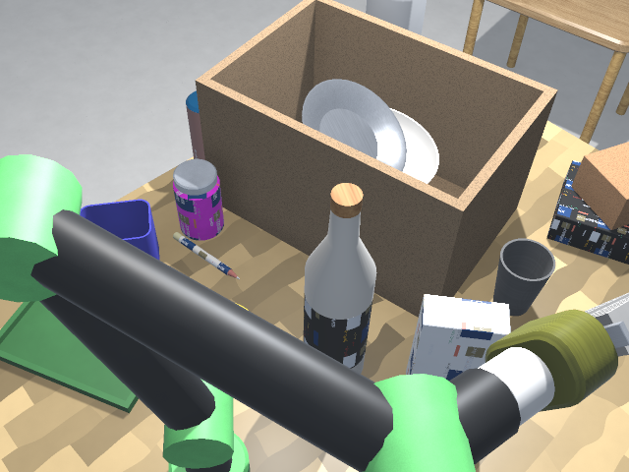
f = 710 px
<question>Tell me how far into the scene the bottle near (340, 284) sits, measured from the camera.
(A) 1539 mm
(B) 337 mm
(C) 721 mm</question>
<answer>C</answer>
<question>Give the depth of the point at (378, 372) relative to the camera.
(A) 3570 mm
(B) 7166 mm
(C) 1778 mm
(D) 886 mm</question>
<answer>D</answer>
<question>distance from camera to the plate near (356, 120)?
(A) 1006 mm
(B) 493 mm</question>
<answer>A</answer>
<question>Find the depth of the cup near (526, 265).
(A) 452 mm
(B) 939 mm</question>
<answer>B</answer>
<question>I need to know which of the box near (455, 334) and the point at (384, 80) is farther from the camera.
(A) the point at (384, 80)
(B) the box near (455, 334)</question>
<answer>A</answer>
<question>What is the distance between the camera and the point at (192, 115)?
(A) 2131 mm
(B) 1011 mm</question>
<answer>B</answer>
